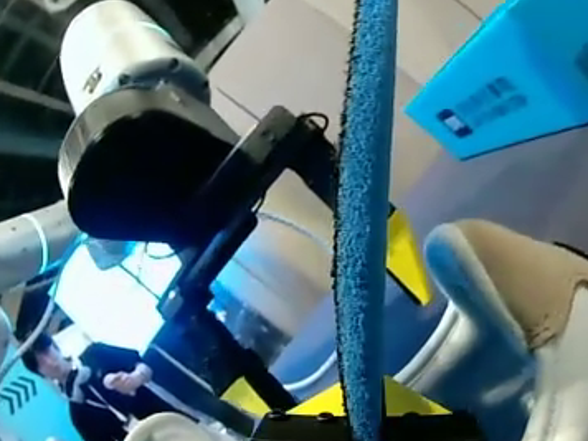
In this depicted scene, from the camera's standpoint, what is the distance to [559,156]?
26.8cm

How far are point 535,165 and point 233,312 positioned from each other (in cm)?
203.5

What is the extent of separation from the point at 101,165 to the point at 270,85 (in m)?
1.811

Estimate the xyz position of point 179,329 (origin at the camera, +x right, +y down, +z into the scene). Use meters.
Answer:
(-0.068, 0.060, 0.187)

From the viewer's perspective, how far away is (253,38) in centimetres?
174.8

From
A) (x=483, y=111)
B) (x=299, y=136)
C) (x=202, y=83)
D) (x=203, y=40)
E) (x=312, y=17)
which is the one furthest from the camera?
(x=203, y=40)

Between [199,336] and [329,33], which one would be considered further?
[329,33]

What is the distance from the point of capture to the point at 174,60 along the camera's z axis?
200 millimetres

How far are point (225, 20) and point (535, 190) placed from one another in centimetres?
648.8

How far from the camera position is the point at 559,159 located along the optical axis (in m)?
0.265

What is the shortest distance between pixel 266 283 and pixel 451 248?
1969 millimetres

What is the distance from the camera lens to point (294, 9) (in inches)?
64.92

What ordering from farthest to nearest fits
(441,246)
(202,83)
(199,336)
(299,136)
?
1. (202,83)
2. (199,336)
3. (299,136)
4. (441,246)

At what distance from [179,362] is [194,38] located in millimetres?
5457

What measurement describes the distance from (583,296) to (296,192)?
1825 mm

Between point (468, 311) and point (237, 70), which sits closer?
point (468, 311)

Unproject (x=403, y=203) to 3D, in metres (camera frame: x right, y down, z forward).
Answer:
(0.244, -0.039, 0.752)

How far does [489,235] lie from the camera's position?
8.2 centimetres

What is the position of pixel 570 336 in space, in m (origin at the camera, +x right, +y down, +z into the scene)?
(0.071, 0.030, 0.066)

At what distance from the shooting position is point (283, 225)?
1.867 meters

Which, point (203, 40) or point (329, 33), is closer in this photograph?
point (329, 33)

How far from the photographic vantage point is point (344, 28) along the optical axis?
161.6 centimetres

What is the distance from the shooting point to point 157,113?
0.430 feet
